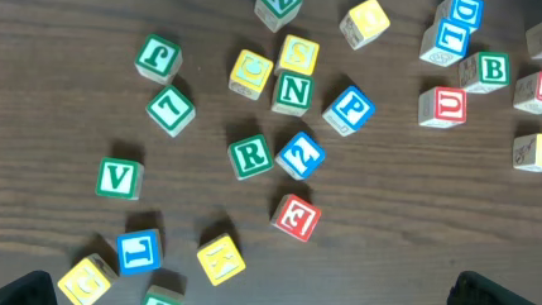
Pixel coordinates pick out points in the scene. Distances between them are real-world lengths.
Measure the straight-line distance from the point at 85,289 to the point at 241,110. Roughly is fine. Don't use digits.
Twenty centimetres
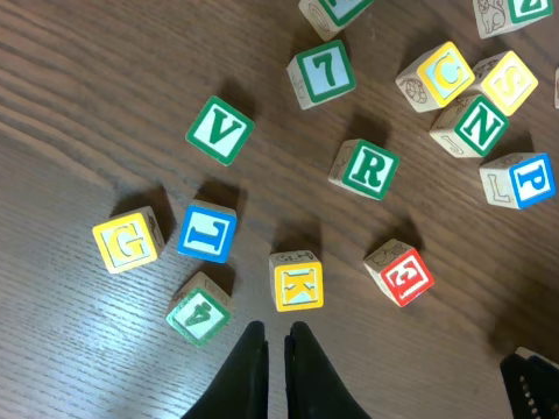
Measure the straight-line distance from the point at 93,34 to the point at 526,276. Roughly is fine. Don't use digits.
Thirty-five centimetres
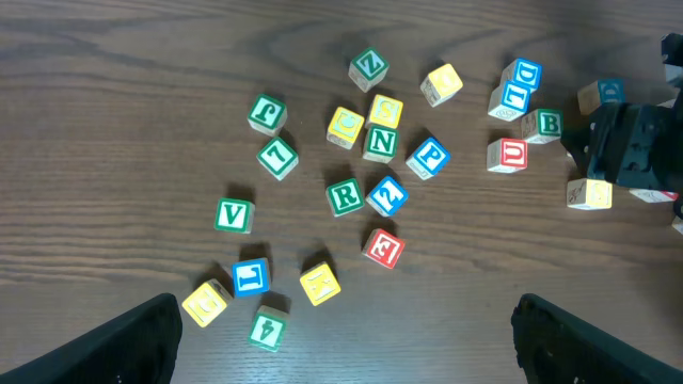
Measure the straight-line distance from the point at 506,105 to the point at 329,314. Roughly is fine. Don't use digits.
Twenty-nine centimetres
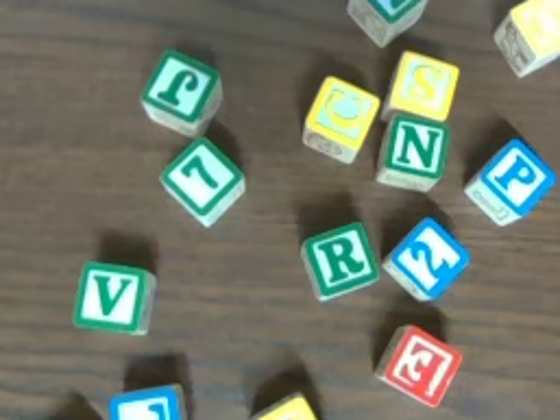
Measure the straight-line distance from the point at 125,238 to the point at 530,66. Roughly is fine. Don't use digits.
Twenty-three centimetres
